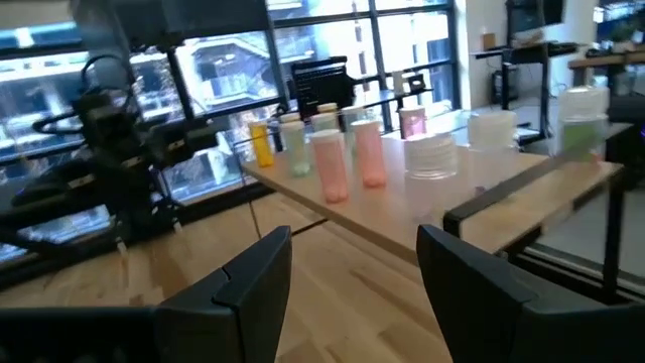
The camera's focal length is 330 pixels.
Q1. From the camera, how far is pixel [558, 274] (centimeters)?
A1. The depth of pixel [558, 274] is 36.2 cm.

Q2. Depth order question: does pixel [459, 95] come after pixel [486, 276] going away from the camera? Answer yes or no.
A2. yes

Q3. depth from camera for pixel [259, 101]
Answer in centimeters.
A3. The camera is separated from pixel [259, 101] by 375.8 cm.

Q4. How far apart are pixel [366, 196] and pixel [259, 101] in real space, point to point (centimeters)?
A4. The direct distance between pixel [366, 196] and pixel [259, 101] works out to 368.5 cm.

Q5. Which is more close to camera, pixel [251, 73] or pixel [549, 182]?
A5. In the comparison between pixel [251, 73] and pixel [549, 182], the closer to the camera is pixel [549, 182].

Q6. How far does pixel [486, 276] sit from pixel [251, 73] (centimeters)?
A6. From pixel [251, 73] to pixel [486, 276] it is 391.0 cm.

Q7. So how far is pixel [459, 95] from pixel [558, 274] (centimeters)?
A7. The vector from pixel [459, 95] to pixel [558, 274] has a length of 500.7 cm.

